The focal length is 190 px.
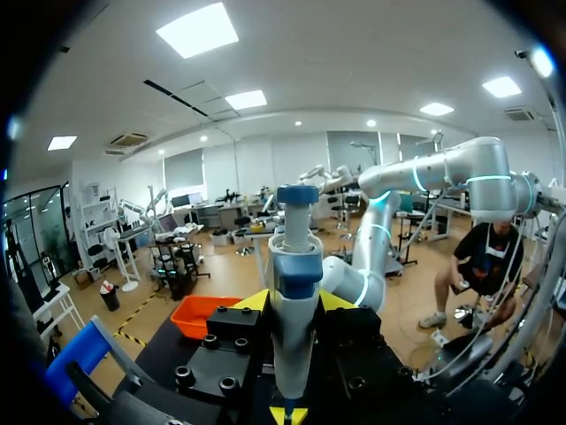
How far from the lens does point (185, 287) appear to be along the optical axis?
6.896 ft

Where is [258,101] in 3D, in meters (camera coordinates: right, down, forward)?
(-0.549, -1.957, 2.573)

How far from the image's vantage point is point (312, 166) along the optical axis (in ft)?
16.290

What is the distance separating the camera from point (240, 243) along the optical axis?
3.664 metres

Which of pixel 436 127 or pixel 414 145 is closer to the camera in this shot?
pixel 436 127

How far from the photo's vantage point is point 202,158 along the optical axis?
4.780 meters

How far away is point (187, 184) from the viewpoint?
16.180 feet

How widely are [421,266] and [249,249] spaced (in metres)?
2.850

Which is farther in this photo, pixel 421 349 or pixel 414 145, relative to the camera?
pixel 414 145

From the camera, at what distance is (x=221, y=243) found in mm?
3670

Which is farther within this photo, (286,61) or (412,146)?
(412,146)

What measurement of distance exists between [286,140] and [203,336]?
5.033 meters

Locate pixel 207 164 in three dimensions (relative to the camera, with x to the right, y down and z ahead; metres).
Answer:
(-2.439, -1.649, 4.828)

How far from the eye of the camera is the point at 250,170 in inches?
194.43

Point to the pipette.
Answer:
(290, 266)

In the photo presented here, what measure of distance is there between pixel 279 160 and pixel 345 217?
7.697ft

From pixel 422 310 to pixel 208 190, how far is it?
17.943 feet

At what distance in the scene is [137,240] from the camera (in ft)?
12.308
